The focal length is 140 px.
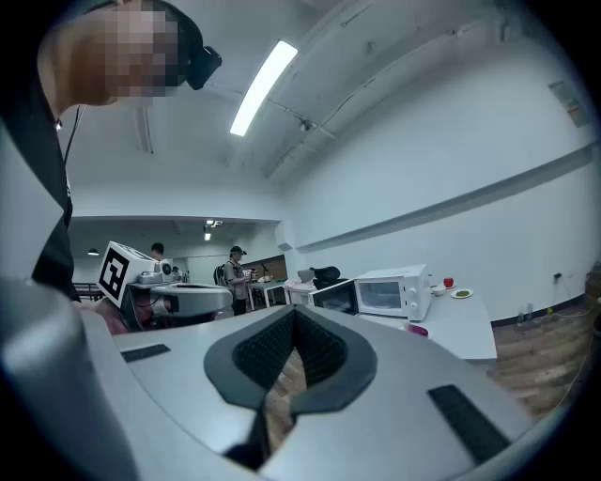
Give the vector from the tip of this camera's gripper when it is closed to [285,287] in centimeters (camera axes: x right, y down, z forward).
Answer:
(-25.1, 92.5, 254.5)

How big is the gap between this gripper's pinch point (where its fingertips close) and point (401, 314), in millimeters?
884

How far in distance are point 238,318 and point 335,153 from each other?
2.553m

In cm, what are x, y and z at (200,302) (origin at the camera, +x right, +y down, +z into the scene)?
(-11.2, 7.6, 13.5)

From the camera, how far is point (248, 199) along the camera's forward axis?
2.802 metres

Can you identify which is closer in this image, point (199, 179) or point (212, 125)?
point (212, 125)

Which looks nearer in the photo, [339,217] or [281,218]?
[339,217]

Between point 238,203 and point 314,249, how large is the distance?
176.8 cm

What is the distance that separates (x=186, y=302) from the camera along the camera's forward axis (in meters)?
0.127

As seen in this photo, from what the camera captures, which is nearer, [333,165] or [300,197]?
[333,165]

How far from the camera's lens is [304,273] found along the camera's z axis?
8.875 feet

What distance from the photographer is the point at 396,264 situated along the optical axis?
1.598 metres

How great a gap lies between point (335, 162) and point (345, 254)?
4.981 feet

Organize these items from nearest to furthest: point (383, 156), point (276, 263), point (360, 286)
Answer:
point (360, 286) < point (383, 156) < point (276, 263)

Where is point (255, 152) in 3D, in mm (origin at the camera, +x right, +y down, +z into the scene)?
(-842, -1664, 2525)

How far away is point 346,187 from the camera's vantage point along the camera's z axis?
2016 mm

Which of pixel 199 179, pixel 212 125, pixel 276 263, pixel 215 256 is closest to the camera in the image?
pixel 212 125

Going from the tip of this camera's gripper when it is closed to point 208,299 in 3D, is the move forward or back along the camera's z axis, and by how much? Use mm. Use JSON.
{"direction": "forward", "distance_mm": 35}

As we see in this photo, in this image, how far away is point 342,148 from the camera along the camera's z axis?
1987mm

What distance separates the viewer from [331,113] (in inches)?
61.77

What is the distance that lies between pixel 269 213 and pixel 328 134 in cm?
191.6

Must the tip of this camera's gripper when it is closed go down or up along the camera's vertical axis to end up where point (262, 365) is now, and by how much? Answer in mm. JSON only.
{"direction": "down", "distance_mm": 21}

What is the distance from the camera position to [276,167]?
2.797m

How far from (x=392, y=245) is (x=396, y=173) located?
35.50 inches

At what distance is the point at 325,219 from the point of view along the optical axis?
7.870 ft

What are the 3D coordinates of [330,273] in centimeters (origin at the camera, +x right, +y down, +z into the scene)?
(31.6, 37.3, 137.1)

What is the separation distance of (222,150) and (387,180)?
2.875m
